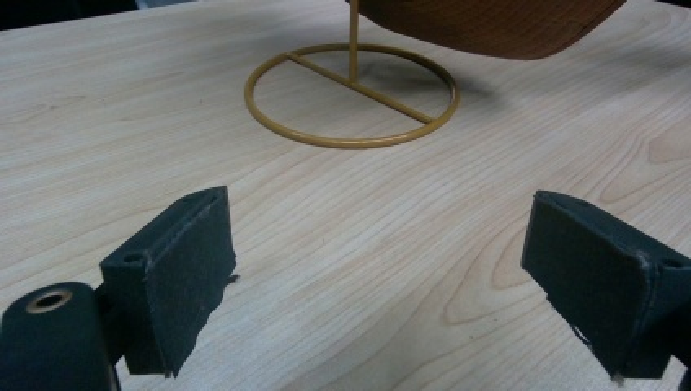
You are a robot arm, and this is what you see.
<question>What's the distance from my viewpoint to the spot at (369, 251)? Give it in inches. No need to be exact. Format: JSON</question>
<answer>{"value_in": 6}</answer>
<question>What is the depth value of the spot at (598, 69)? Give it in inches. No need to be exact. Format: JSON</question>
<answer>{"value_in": 12}</answer>
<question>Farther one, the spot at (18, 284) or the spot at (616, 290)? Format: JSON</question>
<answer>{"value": "spot at (18, 284)"}</answer>
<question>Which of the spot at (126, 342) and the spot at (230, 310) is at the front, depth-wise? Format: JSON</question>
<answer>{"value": "spot at (126, 342)"}</answer>
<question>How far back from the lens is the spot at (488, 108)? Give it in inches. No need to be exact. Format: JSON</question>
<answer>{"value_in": 10}</answer>
